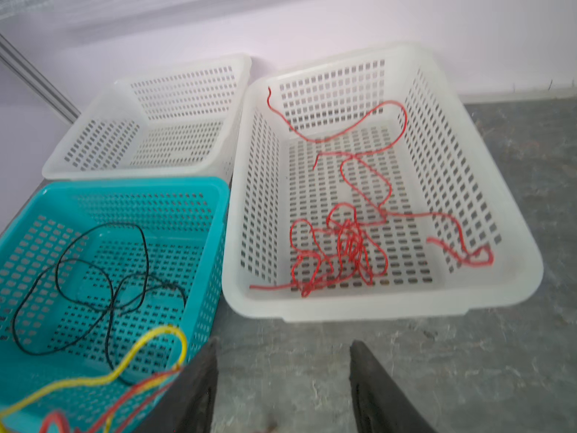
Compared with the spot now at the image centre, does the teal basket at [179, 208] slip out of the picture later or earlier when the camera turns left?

Later

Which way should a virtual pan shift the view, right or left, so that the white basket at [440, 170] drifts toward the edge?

Left

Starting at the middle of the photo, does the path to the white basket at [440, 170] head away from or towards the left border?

Away from

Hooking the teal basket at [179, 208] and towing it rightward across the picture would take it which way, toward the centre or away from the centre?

Toward the centre

